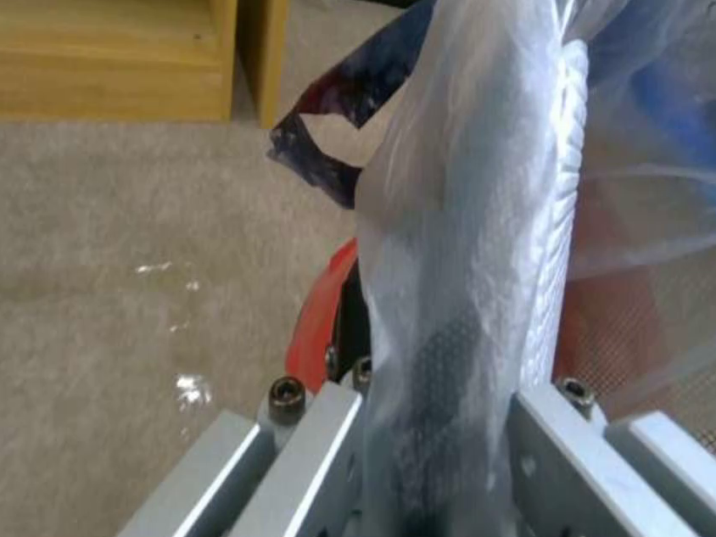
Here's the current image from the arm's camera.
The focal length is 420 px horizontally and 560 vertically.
- Estimate depth: pixel (150, 438).
[a] 47.1 centimeters [b] 24.9 centimeters
- a
- What's the z-distance of pixel (81, 106) from the camera?
[a] 68.4 centimeters [b] 99.5 centimeters [c] 47.1 centimeters [d] 144.7 centimeters
- a
- Find out if pixel (29, 484) is farther than 23 centimeters from the camera
[a] No [b] Yes
- b
- how far away is pixel (29, 484) from pixel (32, 378)
[a] 9.4 centimeters [b] 3.0 centimeters [c] 4.4 centimeters [d] 6.4 centimeters
- a
- How far from the camera would you say pixel (166, 427) is?
[a] 48.4 centimeters [b] 88.9 centimeters [c] 26.3 centimeters [d] 14.3 centimeters
- a
- Q: distance between pixel (81, 106) and pixel (271, 282)?
[a] 181.4 centimeters [b] 39.2 centimeters [c] 84.3 centimeters
- b
